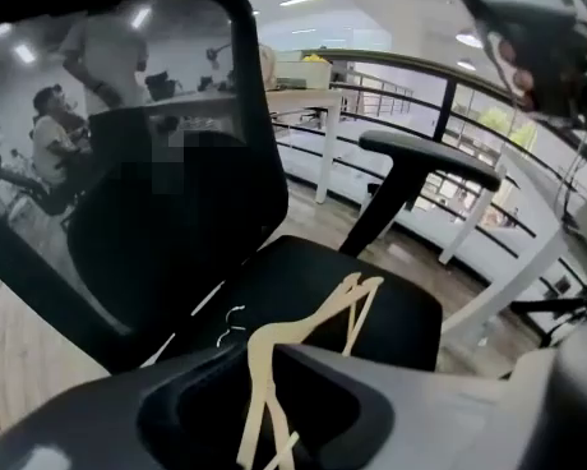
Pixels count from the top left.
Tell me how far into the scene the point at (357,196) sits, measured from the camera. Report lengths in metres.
around 1.415 metres

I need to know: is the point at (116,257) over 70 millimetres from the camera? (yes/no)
yes

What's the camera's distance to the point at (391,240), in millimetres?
around 1200 millimetres

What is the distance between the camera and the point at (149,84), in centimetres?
around 15.9 centimetres

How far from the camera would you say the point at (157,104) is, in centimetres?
around 17.5 centimetres

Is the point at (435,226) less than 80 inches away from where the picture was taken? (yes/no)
yes

